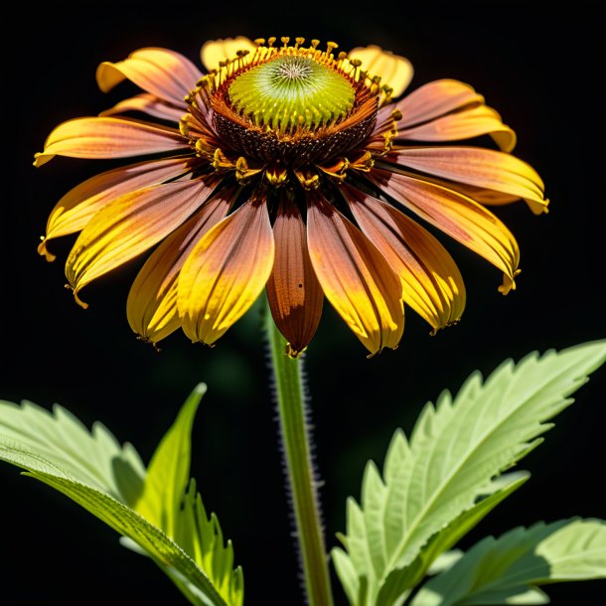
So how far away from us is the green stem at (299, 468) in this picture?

27.2 centimeters

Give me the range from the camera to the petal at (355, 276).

23.9 centimeters

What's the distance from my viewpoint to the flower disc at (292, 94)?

24.8 centimeters

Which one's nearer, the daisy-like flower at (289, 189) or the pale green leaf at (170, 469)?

the daisy-like flower

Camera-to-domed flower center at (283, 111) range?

24.8 centimeters

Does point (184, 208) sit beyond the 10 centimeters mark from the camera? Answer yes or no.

yes

